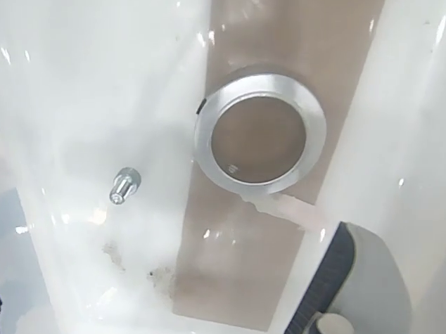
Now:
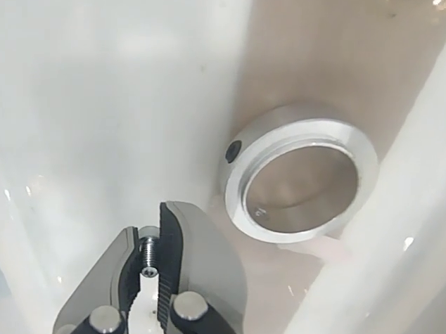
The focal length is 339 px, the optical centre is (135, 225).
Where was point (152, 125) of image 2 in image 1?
[140, 85]
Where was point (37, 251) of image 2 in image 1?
[52, 199]
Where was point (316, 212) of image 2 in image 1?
[275, 165]
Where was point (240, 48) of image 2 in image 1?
[204, 20]
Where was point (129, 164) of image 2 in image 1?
[123, 119]
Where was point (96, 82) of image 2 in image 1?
[97, 49]
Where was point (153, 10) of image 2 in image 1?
out of view
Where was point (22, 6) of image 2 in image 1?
out of view
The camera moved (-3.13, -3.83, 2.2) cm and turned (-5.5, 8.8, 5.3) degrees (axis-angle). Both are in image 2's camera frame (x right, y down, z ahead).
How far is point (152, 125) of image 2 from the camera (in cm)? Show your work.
Same point in image 1: (140, 85)
Lens distortion: small
With the camera's turn undone = (140, 85) rotated by (5.5, -8.8, -5.3) degrees = (71, 46)
Disparity in x = 71 − 152 = -81 px
Pixels from centre = 71 − 135 = -64 px
Depth = (focal length × move right − pixels from centre × move ahead) / disparity = (339 × (-3.13) − (-64) × 2.2) / (-81) = (-1061.07 − (-140.8)) / (-81) = -920.27 / (-81) = 11.4 cm
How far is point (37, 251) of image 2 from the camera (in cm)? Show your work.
Same point in image 1: (52, 199)
Lens distortion: small
With the camera's turn undone = (52, 199) rotated by (5.5, -8.8, -5.3) degrees = (-11, 174)
Disparity in y = 174 − 251 = -77 px
Pixels from centre = 174 − 225 = -51 px
Depth = (focal length × move down − pixels from centre × move ahead) / disparity = (339 × (-3.83) − (-51) × 2.2) / (-77) = (-1298.37 − (-112.2)) / (-77) = -1186.17 / (-77) = 15.4 cm
